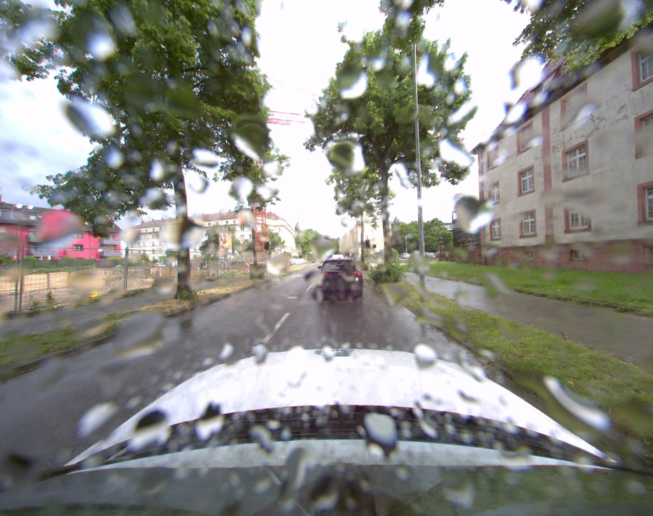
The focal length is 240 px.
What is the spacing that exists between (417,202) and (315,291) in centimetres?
460

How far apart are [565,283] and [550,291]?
2286 mm

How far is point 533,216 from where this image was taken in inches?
735

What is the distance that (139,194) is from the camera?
23.4ft

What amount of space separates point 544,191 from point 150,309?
77.9 feet

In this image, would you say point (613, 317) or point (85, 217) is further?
point (85, 217)

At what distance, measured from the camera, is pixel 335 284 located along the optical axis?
28.4 ft

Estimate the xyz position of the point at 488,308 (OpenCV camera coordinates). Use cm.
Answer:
(406, 132, 631)

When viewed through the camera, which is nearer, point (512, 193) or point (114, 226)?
point (114, 226)

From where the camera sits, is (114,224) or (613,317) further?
(114,224)

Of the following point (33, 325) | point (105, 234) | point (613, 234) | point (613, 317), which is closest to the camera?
point (613, 317)

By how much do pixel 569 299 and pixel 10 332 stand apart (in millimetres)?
13297

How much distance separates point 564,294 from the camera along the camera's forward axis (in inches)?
272

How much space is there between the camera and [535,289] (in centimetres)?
794

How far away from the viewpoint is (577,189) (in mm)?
15101

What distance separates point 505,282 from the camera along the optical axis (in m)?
9.58

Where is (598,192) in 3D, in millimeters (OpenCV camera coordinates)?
(15208, -3577, 13910)

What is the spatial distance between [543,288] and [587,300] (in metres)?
1.90

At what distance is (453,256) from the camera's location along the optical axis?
30893 mm

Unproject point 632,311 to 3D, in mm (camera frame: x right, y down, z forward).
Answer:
(6325, 1129, 5119)

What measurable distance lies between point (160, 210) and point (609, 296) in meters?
15.0

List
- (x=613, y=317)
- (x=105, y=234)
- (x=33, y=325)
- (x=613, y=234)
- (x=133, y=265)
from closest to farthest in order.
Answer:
(x=613, y=317), (x=33, y=325), (x=105, y=234), (x=613, y=234), (x=133, y=265)

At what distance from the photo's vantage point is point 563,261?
16.1 meters
